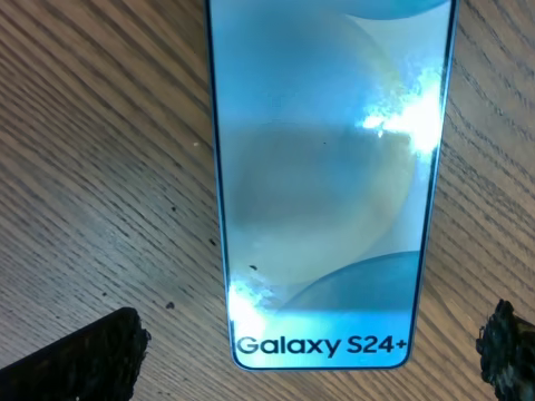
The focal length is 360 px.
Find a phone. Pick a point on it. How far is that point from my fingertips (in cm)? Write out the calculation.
Where the fingertips would meet: pixel (316, 329), depth ~ 9.5 cm
Phone: pixel (330, 67), depth ~ 11.1 cm
Forward = object depth - fingertip depth = 11.1 - 9.5 = 1.6 cm
Right of the fingertips ~ 0.4 cm
Down from the fingertips ~ -7.5 cm
Distance = sqrt(forward**2 + right**2 + down**2) = sqrt(1.6**2 + 0.4**2 + (-7.5)**2) = 7.7 cm
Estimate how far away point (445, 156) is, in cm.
13.4
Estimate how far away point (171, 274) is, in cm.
14.5
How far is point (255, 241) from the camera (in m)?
0.13
